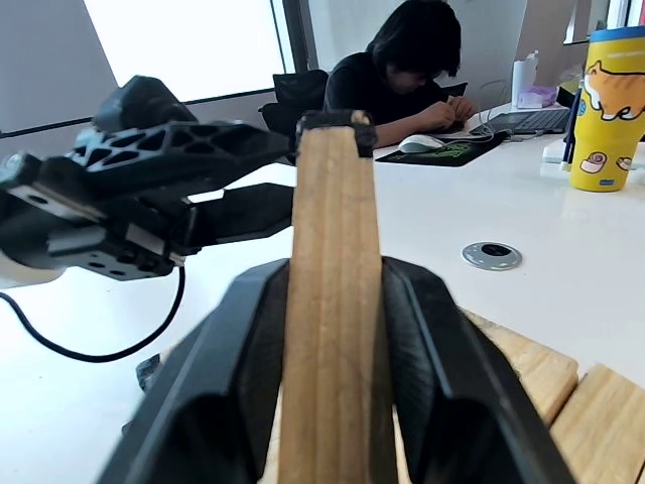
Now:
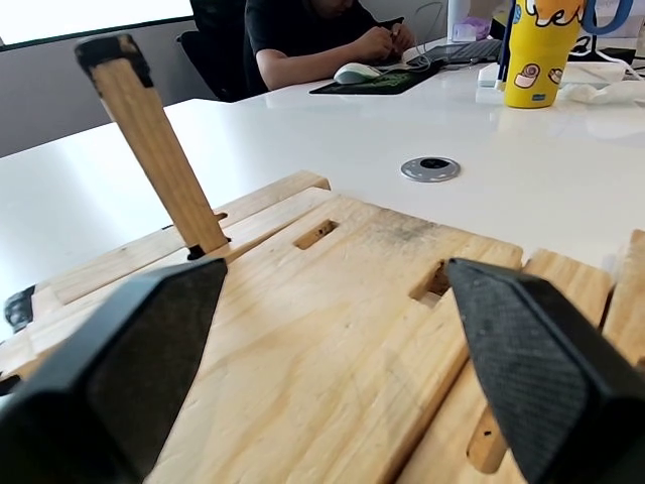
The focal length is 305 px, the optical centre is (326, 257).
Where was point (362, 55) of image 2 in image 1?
[425, 125]
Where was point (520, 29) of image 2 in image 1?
[585, 121]
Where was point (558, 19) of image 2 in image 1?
[625, 114]
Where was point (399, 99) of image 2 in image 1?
[461, 171]
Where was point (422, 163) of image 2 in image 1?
[484, 249]
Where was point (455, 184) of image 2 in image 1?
[516, 274]
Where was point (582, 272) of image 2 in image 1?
[635, 396]
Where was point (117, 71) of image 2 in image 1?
moved
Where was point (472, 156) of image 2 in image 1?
[535, 245]
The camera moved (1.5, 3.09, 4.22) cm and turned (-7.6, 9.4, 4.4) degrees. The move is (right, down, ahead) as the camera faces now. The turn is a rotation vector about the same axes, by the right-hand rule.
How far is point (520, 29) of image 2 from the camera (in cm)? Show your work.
In image 1: (585, 121)
Lens distortion: small
Without the rotation = (585, 121) rotated by (7.6, -9.4, -4.4) degrees = (511, 71)
Disparity in y = 71 - 29 = 42 px
Pixels from centre = 71 - 257 = -186 px
Depth = (focal length × move down - pixels from centre × move ahead) / disparity = (305 × 3.09 - (-186) × 4.22) / 42 = (942.45 - (-784.92)) / 42 = 1727.37 / 42 = 41.1 cm
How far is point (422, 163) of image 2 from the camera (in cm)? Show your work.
In image 1: (484, 249)
Lens distortion: small
Without the rotation = (484, 249) rotated by (7.6, -9.4, -4.4) degrees = (424, 200)
Disparity in y = 200 - 163 = 37 px
Pixels from centre = 200 - 257 = -57 px
Depth = (focal length × move down - pixels from centre × move ahead) / disparity = (305 × 3.09 - (-57) × 4.22) / 37 = (942.45 - (-240.54)) / 37 = 1182.99 / 37 = 32.0 cm
